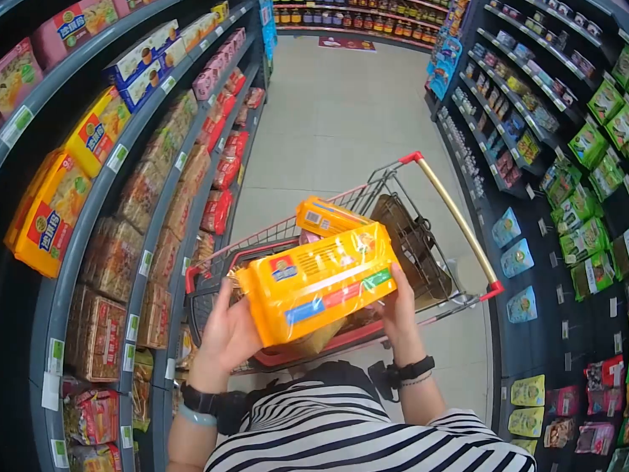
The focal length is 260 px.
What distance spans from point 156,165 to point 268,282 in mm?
629

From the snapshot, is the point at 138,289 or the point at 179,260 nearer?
the point at 138,289

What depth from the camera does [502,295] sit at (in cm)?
117.4

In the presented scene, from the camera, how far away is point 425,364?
1.161 feet

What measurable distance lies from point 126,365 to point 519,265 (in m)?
1.758

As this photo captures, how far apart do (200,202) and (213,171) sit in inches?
7.08

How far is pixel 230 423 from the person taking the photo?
0.872 ft

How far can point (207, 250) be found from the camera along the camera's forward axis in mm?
1152

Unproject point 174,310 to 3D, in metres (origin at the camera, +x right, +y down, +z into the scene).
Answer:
(-0.523, 0.278, 0.843)

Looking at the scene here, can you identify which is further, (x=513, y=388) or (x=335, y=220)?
(x=513, y=388)

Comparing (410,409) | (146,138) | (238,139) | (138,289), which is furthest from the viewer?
(238,139)

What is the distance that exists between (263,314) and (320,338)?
0.839ft

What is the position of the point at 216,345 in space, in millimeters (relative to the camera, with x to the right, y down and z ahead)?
(-131, 147, 308)

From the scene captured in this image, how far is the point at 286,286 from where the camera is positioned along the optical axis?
0.350 metres

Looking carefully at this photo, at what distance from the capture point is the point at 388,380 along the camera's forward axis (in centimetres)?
36.3

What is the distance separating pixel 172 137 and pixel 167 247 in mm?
401

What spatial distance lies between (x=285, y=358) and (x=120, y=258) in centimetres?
49.9

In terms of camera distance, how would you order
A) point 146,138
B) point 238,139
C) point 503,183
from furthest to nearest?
point 238,139
point 503,183
point 146,138

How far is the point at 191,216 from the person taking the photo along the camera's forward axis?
101.1 cm

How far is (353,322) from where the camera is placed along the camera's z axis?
743 millimetres

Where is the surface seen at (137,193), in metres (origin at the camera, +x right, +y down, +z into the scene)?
(-0.516, -0.125, 0.625)

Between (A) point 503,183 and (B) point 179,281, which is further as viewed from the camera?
(A) point 503,183

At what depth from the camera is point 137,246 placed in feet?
2.057
